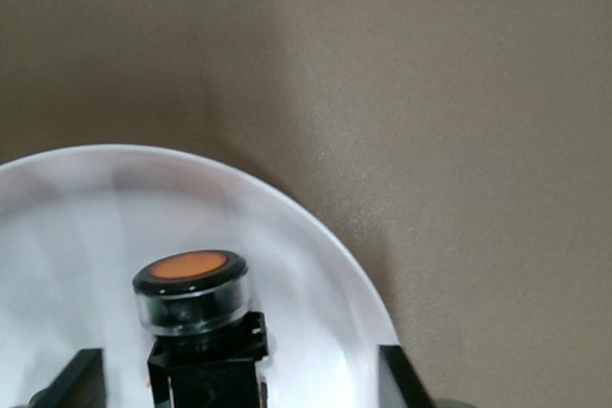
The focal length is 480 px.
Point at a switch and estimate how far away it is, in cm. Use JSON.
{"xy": [200, 310], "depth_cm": 12.5}
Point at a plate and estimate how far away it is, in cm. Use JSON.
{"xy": [10, 254], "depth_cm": 14.9}
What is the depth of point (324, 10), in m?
0.157
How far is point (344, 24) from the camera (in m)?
0.158
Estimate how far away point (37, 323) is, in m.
0.152
